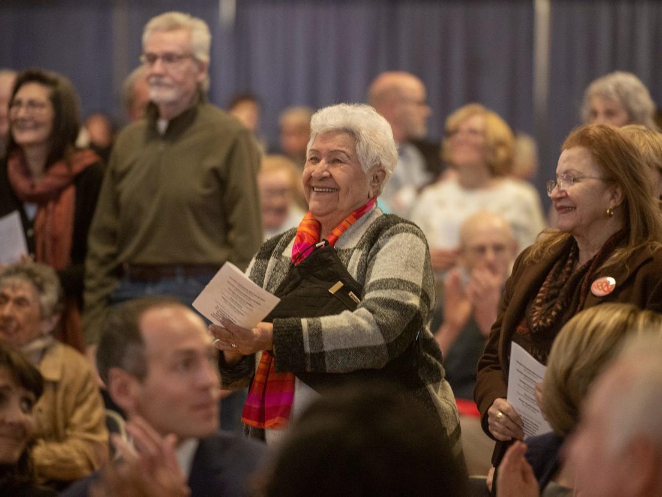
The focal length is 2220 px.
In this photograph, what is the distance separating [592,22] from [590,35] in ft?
0.36

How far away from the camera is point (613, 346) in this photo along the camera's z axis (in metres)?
5.12

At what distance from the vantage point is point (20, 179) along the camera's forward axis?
9.93 meters

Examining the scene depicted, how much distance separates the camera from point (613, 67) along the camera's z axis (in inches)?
740

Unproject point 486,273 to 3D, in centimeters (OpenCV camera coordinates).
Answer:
(76, 12, 1079)

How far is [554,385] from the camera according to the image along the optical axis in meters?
5.15

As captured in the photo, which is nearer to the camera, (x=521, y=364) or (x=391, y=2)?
(x=521, y=364)

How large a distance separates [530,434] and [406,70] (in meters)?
13.1

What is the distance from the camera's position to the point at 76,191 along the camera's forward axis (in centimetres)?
1003

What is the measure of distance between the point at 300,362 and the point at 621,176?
3.56 feet

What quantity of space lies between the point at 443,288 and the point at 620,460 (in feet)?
26.4

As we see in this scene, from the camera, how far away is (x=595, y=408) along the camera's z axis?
3620 millimetres

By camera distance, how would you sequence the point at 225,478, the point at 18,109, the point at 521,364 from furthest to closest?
the point at 18,109
the point at 521,364
the point at 225,478

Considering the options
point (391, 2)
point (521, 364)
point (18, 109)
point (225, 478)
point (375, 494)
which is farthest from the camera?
point (391, 2)

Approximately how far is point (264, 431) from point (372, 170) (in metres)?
0.91

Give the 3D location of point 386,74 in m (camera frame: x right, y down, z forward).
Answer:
(0.34, -1.05, 13.39)

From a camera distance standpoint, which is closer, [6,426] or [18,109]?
[6,426]

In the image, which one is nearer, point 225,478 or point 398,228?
point 225,478

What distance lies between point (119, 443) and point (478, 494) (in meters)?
1.97

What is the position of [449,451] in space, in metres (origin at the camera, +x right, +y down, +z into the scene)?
(0.18, 0.31, 3.44)

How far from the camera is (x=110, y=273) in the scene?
386 inches

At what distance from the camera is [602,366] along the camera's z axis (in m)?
5.06

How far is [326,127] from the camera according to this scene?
698 centimetres
